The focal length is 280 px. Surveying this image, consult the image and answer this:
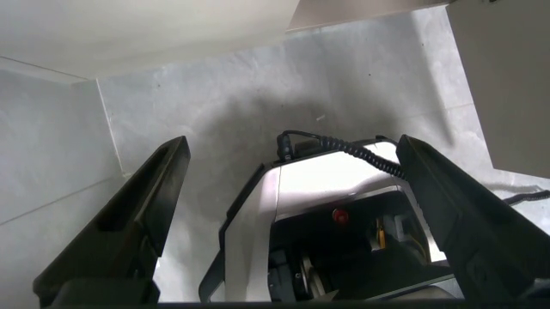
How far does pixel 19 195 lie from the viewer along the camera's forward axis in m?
0.384

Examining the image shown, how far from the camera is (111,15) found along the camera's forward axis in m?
0.328

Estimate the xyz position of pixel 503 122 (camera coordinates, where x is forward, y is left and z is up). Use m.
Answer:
(0.582, -0.485, 0.077)

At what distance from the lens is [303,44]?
0.669 m

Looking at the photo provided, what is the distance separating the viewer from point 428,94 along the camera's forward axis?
2.350ft

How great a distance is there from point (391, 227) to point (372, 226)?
4.6 centimetres

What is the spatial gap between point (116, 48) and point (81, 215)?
31.2cm

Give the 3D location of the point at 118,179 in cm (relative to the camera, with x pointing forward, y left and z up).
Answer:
(67.3, 37.5, -5.1)

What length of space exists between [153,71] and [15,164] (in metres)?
0.348

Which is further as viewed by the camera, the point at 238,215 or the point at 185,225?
the point at 185,225

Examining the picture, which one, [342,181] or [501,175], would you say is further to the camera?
[501,175]

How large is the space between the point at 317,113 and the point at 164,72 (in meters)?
0.378

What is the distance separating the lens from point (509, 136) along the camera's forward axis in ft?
1.914

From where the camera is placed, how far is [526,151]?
55.9 centimetres

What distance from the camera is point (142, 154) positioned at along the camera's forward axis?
666 millimetres

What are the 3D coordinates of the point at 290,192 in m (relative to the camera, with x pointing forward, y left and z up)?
(0.504, -0.030, -0.061)

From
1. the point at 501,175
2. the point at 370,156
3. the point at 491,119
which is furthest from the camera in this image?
the point at 501,175

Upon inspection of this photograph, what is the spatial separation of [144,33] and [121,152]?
35.6 centimetres

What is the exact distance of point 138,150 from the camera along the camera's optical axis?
66.7 centimetres

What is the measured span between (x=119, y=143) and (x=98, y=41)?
1.047 ft

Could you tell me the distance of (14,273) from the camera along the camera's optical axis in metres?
0.356

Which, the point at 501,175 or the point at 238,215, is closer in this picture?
the point at 238,215

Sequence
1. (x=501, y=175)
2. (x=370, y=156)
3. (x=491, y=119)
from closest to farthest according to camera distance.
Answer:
(x=370, y=156) < (x=491, y=119) < (x=501, y=175)
